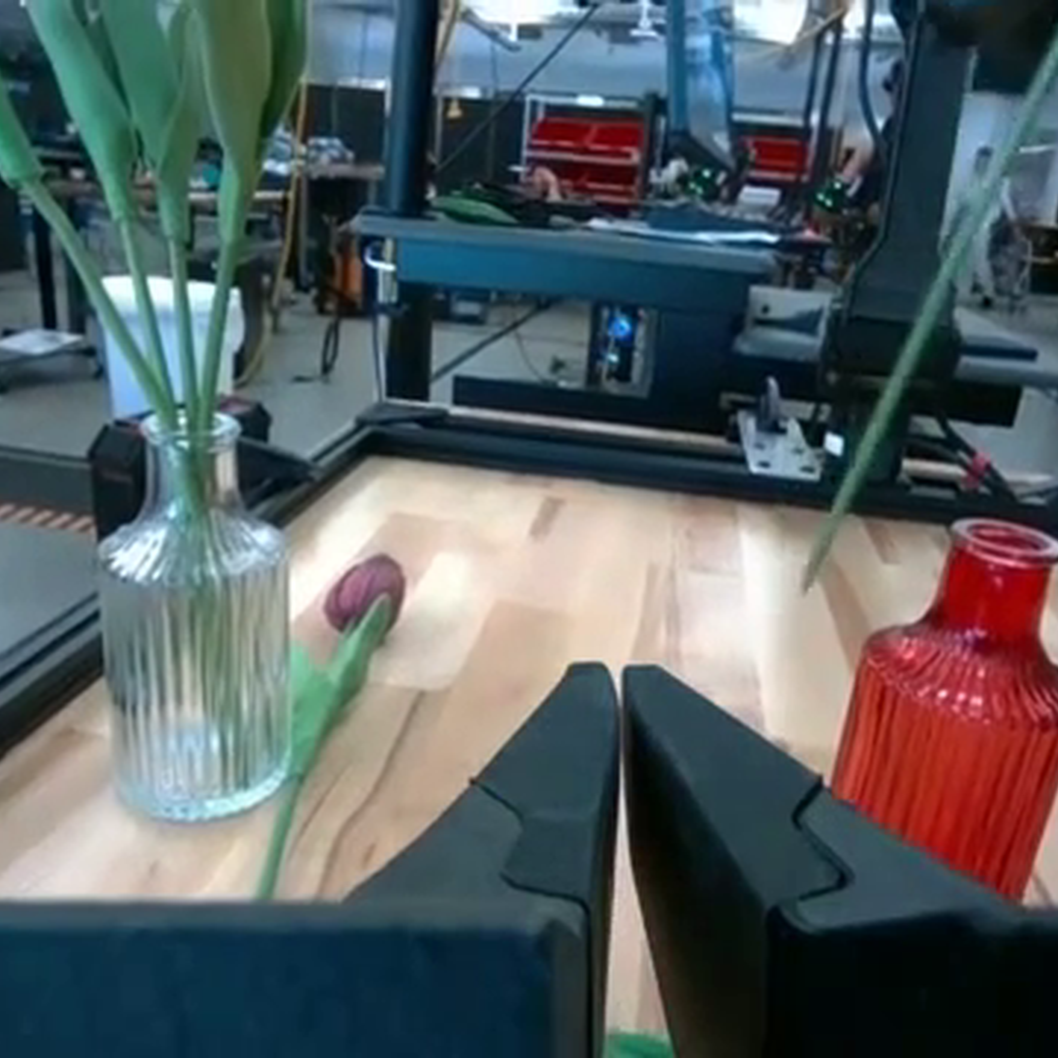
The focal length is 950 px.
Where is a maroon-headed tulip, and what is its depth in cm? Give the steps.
Position in the image: (360, 598)
Opposite edges: (322, 605), (402, 577)
Size in pixels = √((402 - 322)² + (605 - 577)²) = 85 px
Physical size ≈ 3.9 cm
Depth = focal length × physical size / size in pixels = 950 × 3.9 / 85 = 43.6 cm
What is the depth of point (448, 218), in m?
1.099
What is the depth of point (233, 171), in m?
0.240
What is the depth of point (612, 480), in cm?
70.2
